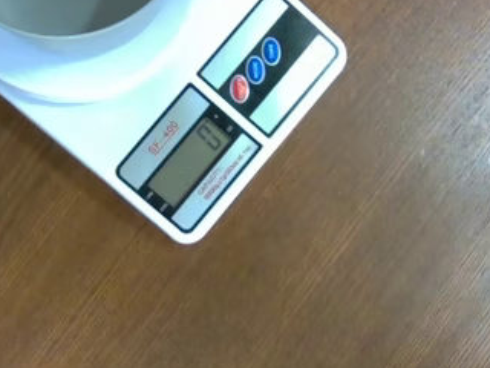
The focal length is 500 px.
A gripper closing on the display seen at (204, 144) needs an opening of about 0.8 inches.
The estimated length of the display seen at (204, 144) is 2.0 inches.
Measured point to point, the display seen at (204, 144) and the white scale seen at (198, 94) are 1.1 inches apart.
From the viewpoint of this photo, the white scale seen at (198, 94) is 11.2 inches away.
The display seen at (204, 144) lies at roughly 11.2 inches from the camera.
